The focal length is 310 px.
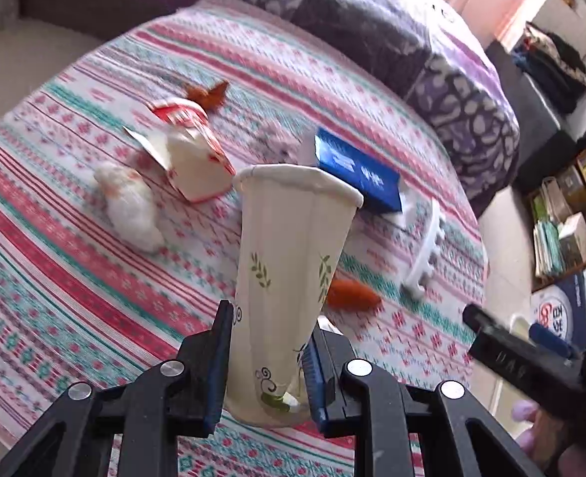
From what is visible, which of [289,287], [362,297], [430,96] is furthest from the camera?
[430,96]

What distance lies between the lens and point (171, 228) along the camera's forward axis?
0.238 m

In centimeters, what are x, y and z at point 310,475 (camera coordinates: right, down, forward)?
(1.8, 18.6, 19.0)

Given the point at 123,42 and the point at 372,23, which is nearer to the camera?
the point at 123,42

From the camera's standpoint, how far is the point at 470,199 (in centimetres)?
59.0

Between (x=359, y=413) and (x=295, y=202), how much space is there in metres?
0.058

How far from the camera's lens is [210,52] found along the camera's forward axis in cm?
34.8

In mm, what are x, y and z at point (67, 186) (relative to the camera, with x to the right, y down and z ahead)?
(-195, -46, 214)

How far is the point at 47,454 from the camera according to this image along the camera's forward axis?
3.9 cm

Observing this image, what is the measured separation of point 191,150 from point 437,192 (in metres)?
0.323

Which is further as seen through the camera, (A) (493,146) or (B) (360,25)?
(A) (493,146)

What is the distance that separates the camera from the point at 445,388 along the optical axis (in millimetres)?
69

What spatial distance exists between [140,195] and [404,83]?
0.504m

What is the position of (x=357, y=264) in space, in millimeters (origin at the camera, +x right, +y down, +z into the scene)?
(61, 24, 290)

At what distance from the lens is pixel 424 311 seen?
11.68 inches

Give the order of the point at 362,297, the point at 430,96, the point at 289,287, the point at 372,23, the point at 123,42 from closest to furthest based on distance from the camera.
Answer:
1. the point at 289,287
2. the point at 362,297
3. the point at 123,42
4. the point at 372,23
5. the point at 430,96

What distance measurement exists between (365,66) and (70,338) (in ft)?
1.933

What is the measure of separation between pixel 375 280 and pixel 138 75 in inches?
13.70

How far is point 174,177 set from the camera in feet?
0.763

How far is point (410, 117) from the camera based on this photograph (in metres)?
0.458

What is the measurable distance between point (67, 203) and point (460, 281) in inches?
16.70

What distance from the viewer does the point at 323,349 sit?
91 mm

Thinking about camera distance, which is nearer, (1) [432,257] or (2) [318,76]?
(1) [432,257]
